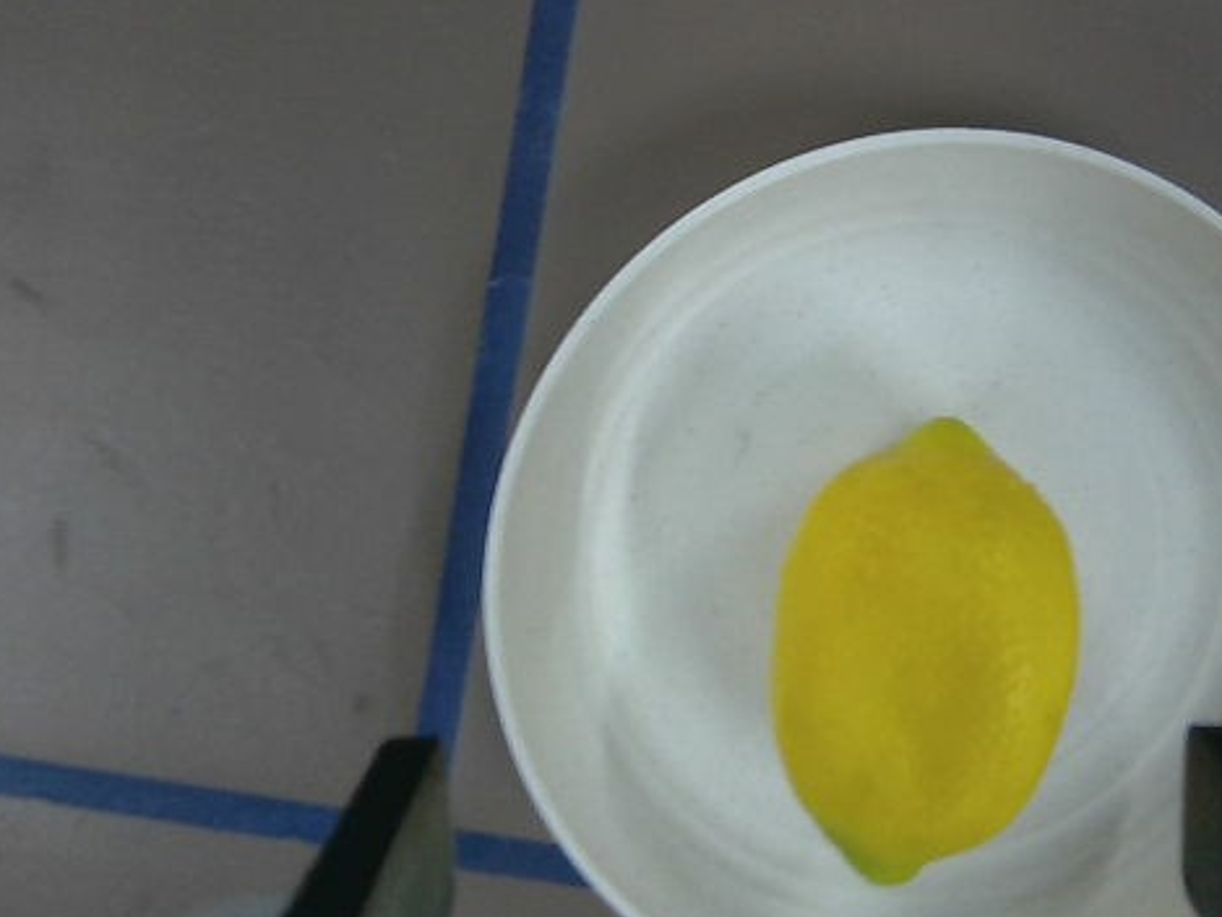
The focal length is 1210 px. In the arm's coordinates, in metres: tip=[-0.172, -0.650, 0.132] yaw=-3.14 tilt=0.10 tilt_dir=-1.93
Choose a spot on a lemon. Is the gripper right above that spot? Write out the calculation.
Lemon: pixel (926, 655)
Going straight down, the gripper lands at: (753, 564)
Offset right in the image ≈ 0.028 m
Offset up in the image ≈ -0.006 m
Image right, in the arm's axes = (cos(yaw), sin(yaw)) = (cos(-3.14), sin(-3.14)) = (-1.000, -0.002)
Image up, in the arm's axes = (-sin(yaw), cos(yaw)) = (0.002, -1.000)
Move = offset right * image right + offset up * image up = 0.028 * (-1.000, -0.002) + (-0.006) * (0.002, -1.000) = (-0.028, 0.006) m
Target = tip + move = (-0.172, -0.650) + (-0.028, 0.006) = (-0.200, -0.644) m
Distance to move = sqrt((-0.028)^2 + 0.006^2) = 0.029 m
Lined up (within 0.02 m)? 0.029 >= 0.02, so no
